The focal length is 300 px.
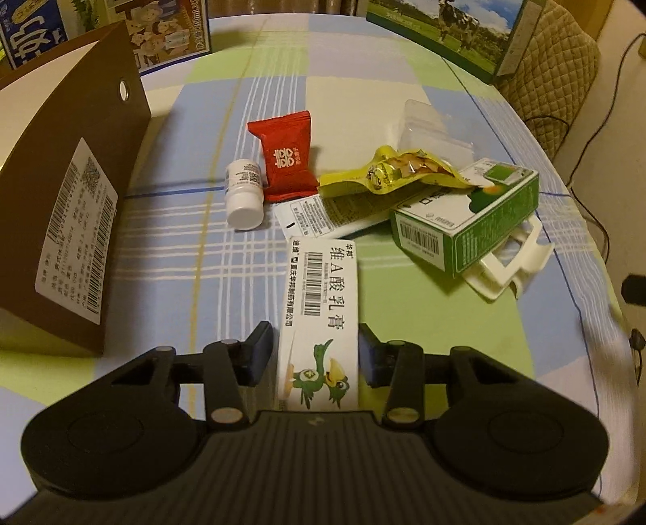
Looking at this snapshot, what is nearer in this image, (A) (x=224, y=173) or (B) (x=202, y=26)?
(A) (x=224, y=173)

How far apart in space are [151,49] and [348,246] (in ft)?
1.218

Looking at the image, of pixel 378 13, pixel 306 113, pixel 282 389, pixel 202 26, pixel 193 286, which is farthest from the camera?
pixel 378 13

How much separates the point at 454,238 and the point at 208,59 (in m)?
0.379

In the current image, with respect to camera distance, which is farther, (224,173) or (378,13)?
(378,13)

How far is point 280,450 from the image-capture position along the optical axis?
0.050 meters

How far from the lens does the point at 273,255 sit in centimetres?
19.3

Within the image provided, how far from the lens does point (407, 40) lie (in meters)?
0.403

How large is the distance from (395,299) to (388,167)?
8.7 cm

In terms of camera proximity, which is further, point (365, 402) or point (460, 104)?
point (460, 104)

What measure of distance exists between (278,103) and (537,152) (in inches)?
12.41

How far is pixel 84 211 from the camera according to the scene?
141mm

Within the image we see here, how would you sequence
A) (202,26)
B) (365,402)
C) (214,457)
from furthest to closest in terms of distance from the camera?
1. (202,26)
2. (365,402)
3. (214,457)

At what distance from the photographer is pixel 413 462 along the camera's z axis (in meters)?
0.045

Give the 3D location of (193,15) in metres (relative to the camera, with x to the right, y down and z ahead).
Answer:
(-0.157, -0.307, 0.269)

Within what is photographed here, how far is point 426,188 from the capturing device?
7.59 inches

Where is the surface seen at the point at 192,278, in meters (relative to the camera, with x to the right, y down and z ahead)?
(-0.079, 0.015, 0.181)

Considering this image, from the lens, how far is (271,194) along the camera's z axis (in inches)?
8.43

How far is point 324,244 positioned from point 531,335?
6.54 inches

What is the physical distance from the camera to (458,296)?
187 millimetres

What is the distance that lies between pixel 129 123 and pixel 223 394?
24.4 centimetres

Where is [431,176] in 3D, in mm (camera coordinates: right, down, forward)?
(73, -50, 176)

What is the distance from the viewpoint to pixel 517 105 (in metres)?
0.543
